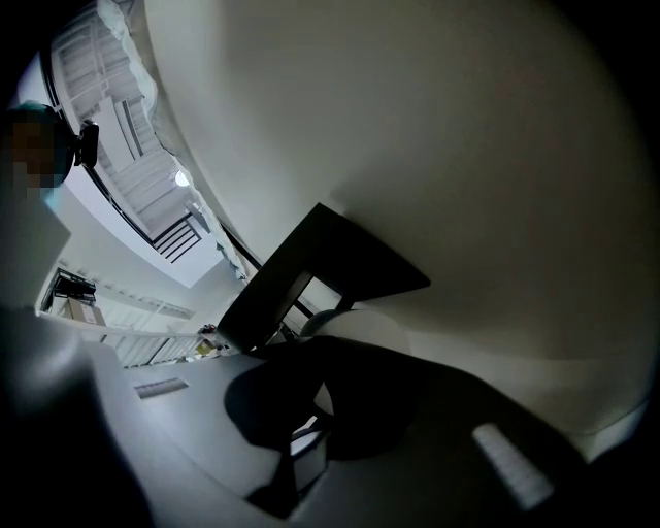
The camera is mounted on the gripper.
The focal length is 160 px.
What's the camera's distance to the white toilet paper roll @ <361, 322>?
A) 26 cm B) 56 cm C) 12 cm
C
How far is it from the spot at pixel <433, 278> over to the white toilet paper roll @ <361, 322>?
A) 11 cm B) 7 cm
B
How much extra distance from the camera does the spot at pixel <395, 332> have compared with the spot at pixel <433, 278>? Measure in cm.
4 cm
